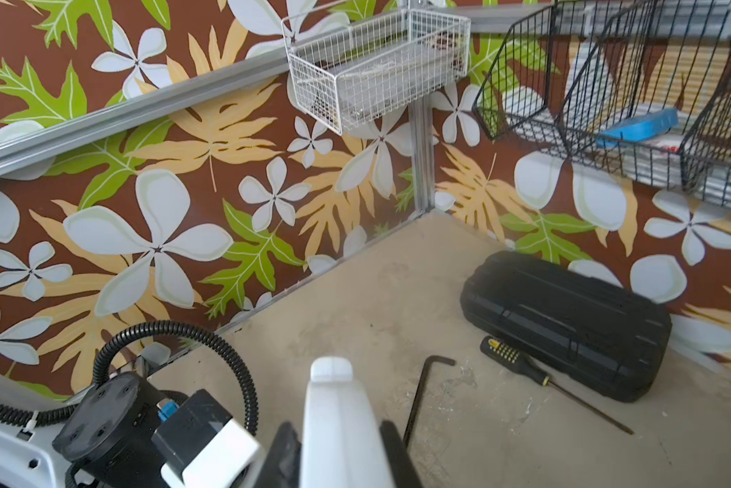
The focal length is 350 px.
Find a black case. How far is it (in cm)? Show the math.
Location: (564, 321)
Endpoints: (545, 363), (584, 276)
Size in pixels = √((584 − 545)² + (363 − 276)²) = 95 px
Real size ≈ 14.0 cm
Depth = focal length × real size ÷ size in pixels = 350 × 14.0 ÷ 95 = 51.6 cm
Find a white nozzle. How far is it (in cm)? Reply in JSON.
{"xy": [341, 445], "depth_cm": 7.6}
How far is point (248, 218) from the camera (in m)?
0.688
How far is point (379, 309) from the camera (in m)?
0.660
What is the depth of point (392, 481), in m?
0.070
